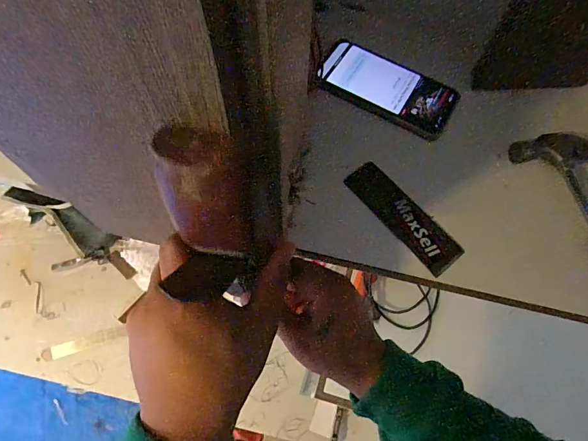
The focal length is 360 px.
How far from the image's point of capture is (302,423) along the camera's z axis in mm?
817

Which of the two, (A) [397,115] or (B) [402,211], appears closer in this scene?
(B) [402,211]

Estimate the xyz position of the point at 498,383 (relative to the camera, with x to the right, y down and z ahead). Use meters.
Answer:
(0.422, 0.332, 0.713)

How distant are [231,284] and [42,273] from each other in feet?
2.950

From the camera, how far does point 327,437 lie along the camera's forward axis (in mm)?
775

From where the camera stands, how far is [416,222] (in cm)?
35.4

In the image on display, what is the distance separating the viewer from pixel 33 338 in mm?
904

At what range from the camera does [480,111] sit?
20.36 inches

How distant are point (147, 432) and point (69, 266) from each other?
0.872 m

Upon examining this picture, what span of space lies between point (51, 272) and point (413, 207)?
91.8cm

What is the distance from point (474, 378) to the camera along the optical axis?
75.6 centimetres

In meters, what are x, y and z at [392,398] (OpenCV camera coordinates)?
(0.088, 0.156, 0.314)

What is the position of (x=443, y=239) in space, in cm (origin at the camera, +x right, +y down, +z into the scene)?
(14.8, 1.8, 34.7)

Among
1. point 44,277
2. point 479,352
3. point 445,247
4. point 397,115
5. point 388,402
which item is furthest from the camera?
point 44,277

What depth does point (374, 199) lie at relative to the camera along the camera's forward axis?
1.202ft

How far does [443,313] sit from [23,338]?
99.4 centimetres

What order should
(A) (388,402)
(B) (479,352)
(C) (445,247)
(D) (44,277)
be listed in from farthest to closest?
(D) (44,277) → (B) (479,352) → (C) (445,247) → (A) (388,402)

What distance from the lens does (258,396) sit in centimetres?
82.5

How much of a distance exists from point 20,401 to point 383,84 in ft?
6.554

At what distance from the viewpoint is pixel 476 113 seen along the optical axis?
0.522 metres

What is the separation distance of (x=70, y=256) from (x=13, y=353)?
251 millimetres

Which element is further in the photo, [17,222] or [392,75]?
[17,222]

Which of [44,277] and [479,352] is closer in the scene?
[479,352]
